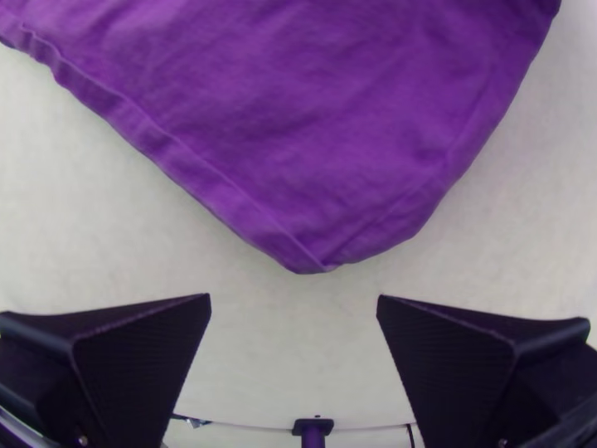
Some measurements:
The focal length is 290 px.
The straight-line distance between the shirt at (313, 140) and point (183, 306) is 3.5 inches.
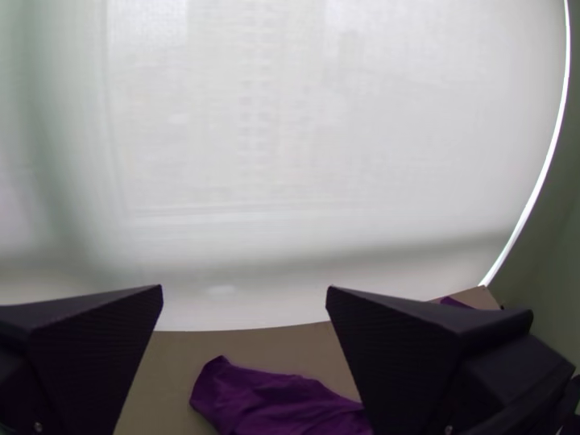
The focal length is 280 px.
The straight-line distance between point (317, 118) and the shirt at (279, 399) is 18.4 inches.
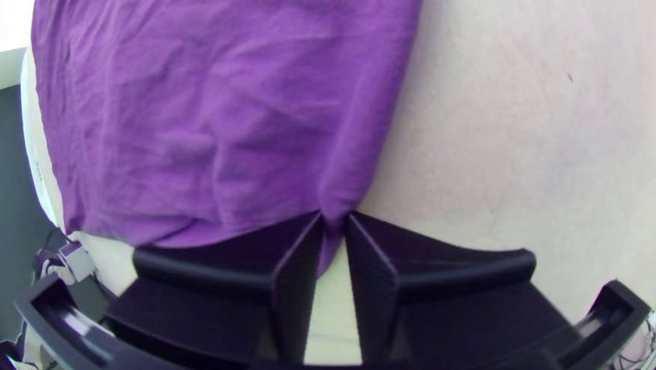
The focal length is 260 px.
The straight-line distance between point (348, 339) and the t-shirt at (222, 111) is 6.4 inches.
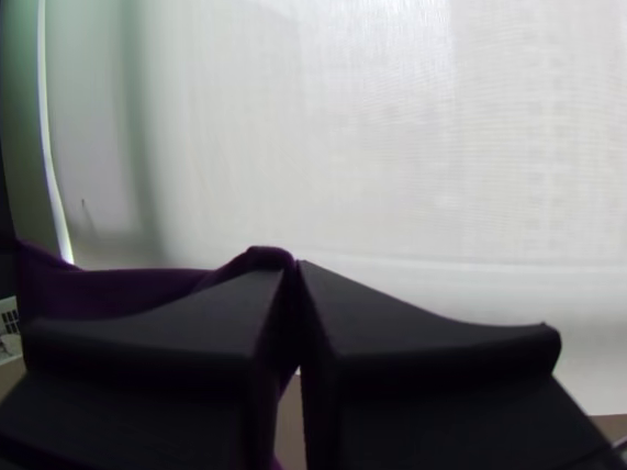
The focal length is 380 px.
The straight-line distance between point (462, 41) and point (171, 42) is 22.3 inches.
